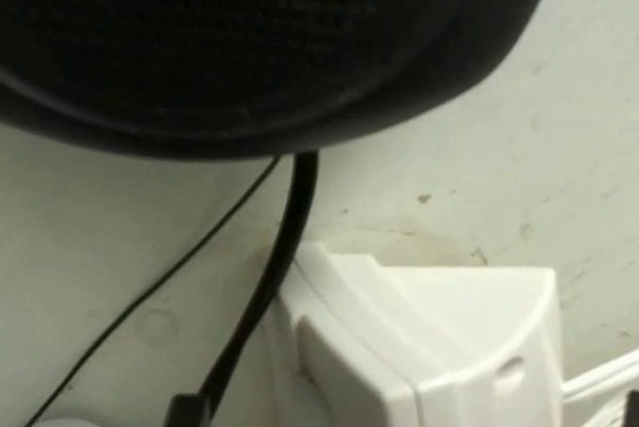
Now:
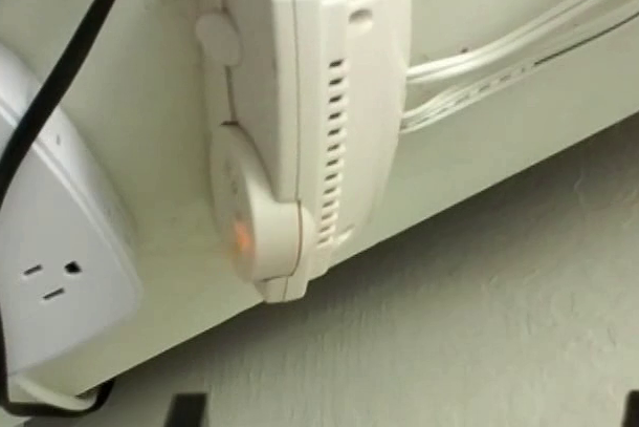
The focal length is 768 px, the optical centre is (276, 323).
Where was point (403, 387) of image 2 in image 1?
out of view
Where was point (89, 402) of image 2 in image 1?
out of view
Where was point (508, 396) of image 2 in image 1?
out of view
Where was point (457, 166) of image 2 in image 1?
out of view
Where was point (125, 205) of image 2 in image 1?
out of view
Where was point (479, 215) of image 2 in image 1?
out of view
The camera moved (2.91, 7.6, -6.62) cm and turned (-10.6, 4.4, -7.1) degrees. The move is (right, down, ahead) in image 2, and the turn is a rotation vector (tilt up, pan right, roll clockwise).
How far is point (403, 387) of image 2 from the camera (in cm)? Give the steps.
In image 1: out of view, so can't triangulate
Depth: about 34.2 cm
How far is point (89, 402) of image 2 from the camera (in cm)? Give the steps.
In image 1: out of view, so can't triangulate
Depth: about 38.8 cm
